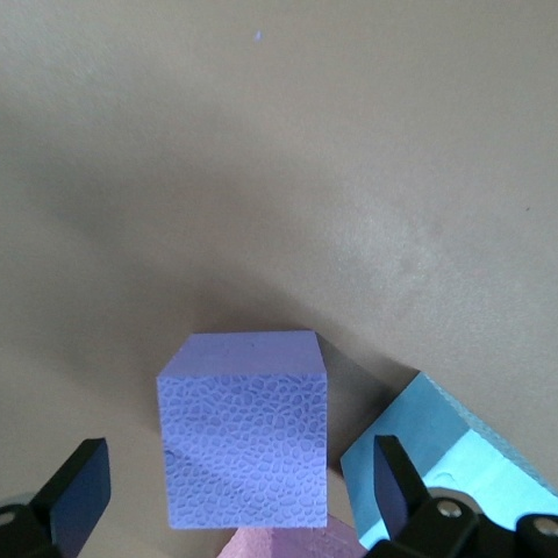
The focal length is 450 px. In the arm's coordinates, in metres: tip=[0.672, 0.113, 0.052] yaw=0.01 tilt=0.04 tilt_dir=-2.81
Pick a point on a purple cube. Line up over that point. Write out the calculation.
Purple cube: at (241, 395)
Spot straight below the gripper: (241, 444)
Error right in the picture ≈ 0.001 m
Error up in the picture ≈ 0.019 m
Picture right, in the arm's axes = (cos(yaw), sin(yaw)) = (cos(0.01), sin(0.01)) = (1.000, 0.010)
Picture up, in the arm's axes = (-sin(yaw), cos(yaw)) = (-0.010, 1.000)
Move = error right · picture right + error up · picture up = 0.001 · (1.000, 0.010) + 0.019 · (-0.010, 1.000) = (0.001, 0.019) m
New position = tip + move = (0.672, 0.113) + (0.001, 0.019) = (0.673, 0.132) m
Distance to move = √(0.001² + 0.019²) = 0.019 m
Lined up already (within 0.02 m)? 0.019 < 0.02, so yes
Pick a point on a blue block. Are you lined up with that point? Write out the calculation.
Blue block: at (456, 452)
Spot straight below the gripper: (241, 444)
Error right in the picture ≈ 0.079 m
Error up in the picture ≈ -0.005 m
Picture right, in the arm's axes = (cos(yaw), sin(yaw)) = (cos(0.01), sin(0.01)) = (1.000, 0.010)
Picture up, in the arm's axes = (-sin(yaw), cos(yaw)) = (-0.010, 1.000)
Move = error right · picture right + error up · picture up = 0.079 · (1.000, 0.010) + (-0.005) · (-0.010, 1.000) = (0.079, -0.004) m
New position = tip + move = (0.672, 0.113) + (0.079, -0.004) = (0.751, 0.109) m
Distance to move = √(0.079² + (-0.004)²) = 0.079 m
Lined up (within 0.02 m)? 0.079 ≥ 0.02, so no
